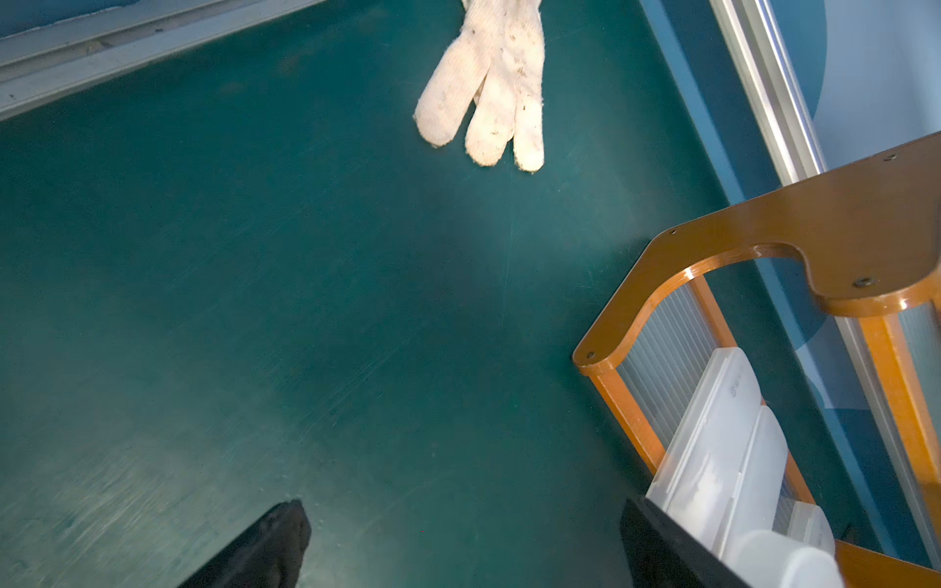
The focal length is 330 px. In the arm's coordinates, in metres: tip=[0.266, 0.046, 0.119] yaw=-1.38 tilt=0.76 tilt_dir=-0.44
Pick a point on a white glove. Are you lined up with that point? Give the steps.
White glove: at (498, 50)
Spot straight below the gripper: (373, 435)
Offset right in the picture ≈ 0.080 m
Offset up in the picture ≈ 0.249 m
Picture right, in the arm's axes = (cos(yaw), sin(yaw)) = (cos(-1.38), sin(-1.38)) = (0.190, -0.982)
Picture up, in the arm's axes = (-sin(yaw), cos(yaw)) = (0.982, 0.190)
Move = offset right * picture right + offset up * picture up = 0.080 * (0.190, -0.982) + 0.249 * (0.982, 0.190) = (0.260, -0.031) m
Goal = tip + move = (0.266, 0.046) + (0.260, -0.031) = (0.526, 0.015) m
Length of the move = sqrt(0.260^2 + (-0.031)^2) = 0.262 m
Lined up (within 0.02 m)? 0.262 >= 0.02, so no
